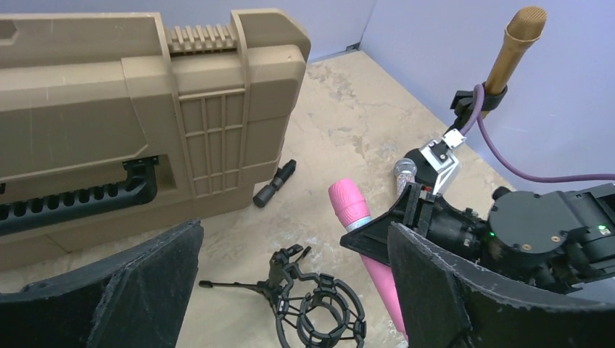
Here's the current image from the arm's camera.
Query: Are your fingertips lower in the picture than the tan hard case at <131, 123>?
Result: yes
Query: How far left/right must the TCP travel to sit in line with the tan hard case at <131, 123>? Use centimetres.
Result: 13.2 centimetres to the left
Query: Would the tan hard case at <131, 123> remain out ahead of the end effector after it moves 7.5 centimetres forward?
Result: yes
